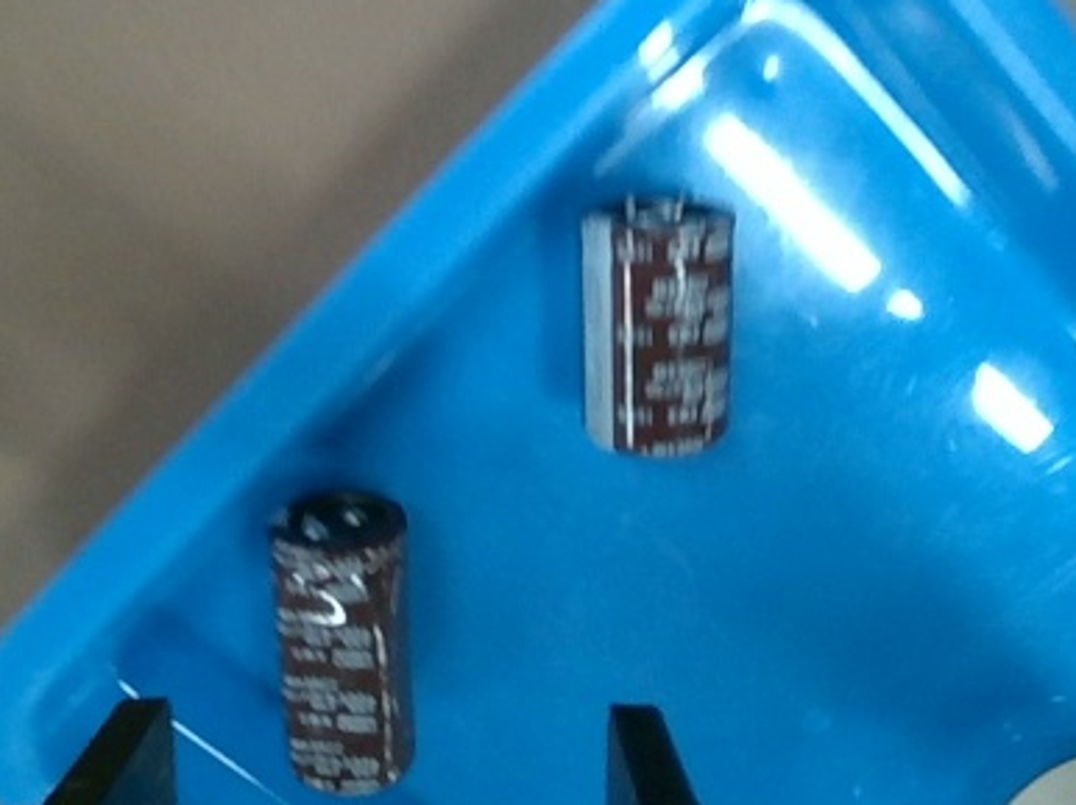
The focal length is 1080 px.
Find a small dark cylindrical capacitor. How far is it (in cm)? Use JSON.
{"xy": [338, 541], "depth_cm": 22.1}
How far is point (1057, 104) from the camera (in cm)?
18.9
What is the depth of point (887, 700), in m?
0.267
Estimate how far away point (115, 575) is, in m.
0.214
